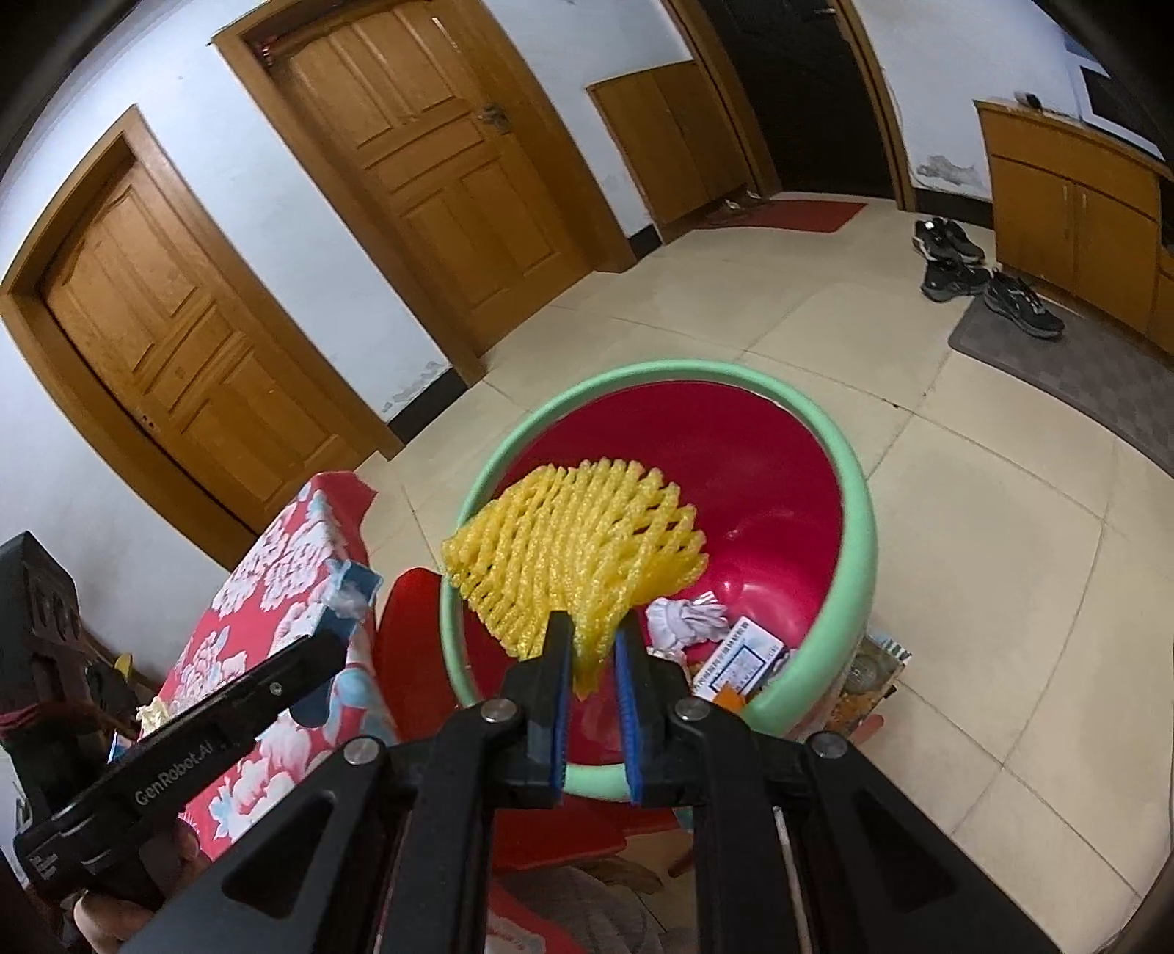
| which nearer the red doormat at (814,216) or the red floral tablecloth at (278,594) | red floral tablecloth |
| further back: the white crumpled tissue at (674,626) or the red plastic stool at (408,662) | white crumpled tissue |
